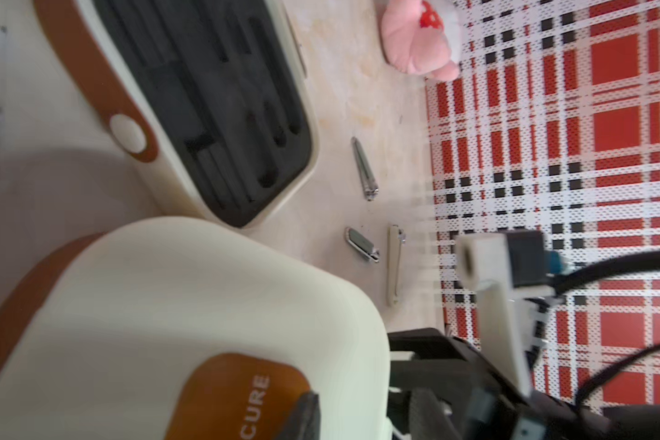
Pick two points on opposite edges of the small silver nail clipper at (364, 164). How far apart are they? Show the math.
Real span ≈ 5.3 cm
Edges: (358, 140), (373, 198)
Apparent span = sqrt((373 - 358)^2 + (198 - 140)^2) = 60 px
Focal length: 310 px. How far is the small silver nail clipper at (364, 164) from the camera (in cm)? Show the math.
Depth = focal length * real span / apparent span = 310 * 5.3 / 60 = 27.4 cm
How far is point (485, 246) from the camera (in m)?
0.18
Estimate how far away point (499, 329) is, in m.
0.18
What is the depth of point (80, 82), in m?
0.09
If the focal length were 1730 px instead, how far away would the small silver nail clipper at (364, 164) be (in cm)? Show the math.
Depth = focal length * real span / apparent span = 1730 * 5.3 / 60 = 152.8 cm
